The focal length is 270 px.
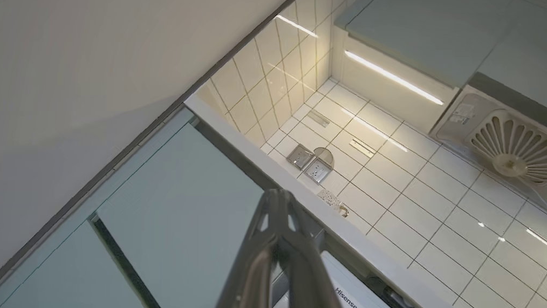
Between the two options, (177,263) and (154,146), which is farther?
(154,146)

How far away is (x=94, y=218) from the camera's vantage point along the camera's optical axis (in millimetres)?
686

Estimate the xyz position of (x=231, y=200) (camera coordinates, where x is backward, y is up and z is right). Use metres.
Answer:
(-0.643, -0.114, -0.100)

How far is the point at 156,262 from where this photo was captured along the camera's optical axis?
0.607 meters

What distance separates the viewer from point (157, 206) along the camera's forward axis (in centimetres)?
67.3

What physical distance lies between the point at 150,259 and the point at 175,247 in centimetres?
6.4

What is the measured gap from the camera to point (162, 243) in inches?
24.72

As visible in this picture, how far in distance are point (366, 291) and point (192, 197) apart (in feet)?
1.468

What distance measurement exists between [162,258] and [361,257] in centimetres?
44.0

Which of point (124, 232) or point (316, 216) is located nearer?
point (316, 216)

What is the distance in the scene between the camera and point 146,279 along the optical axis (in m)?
0.594

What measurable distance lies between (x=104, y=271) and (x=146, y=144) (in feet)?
1.083

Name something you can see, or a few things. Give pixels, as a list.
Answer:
- range hood (522, 151)
- tiled wall (419, 178)

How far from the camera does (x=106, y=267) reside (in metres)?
0.623

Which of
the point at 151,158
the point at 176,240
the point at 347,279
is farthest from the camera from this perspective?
the point at 151,158

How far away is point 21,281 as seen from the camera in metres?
0.651

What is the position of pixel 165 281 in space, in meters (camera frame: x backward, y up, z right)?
(-0.584, -0.284, -0.238)

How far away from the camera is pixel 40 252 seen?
67.4cm
